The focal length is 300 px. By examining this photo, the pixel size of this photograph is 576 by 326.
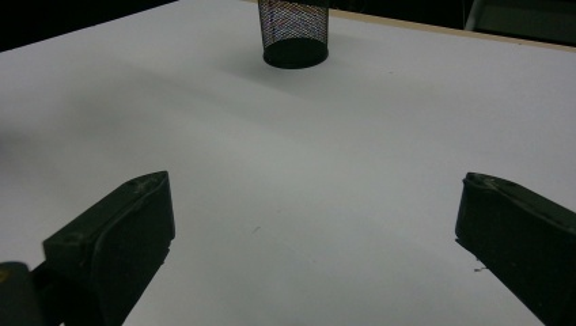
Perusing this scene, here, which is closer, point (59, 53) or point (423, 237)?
point (423, 237)

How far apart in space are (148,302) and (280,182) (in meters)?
0.109

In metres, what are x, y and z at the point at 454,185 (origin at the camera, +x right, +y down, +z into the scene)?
(0.116, 0.016, 0.205)

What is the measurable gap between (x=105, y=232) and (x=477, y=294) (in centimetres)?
17.1

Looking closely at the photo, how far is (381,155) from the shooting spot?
0.232 m

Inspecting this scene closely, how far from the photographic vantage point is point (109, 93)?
0.337 meters

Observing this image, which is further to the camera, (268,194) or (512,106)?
(512,106)

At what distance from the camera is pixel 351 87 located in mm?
312

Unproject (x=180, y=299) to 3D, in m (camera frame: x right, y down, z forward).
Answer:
(-0.058, 0.074, 0.158)

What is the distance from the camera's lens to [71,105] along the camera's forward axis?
32.1 cm

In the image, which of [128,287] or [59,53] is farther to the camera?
[59,53]

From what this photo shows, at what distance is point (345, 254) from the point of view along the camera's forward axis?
0.562 ft

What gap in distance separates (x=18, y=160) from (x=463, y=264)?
1.146ft

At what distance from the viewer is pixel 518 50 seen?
0.350 metres

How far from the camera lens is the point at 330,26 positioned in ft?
1.489

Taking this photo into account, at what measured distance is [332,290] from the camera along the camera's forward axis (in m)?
0.157

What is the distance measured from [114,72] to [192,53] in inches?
3.99
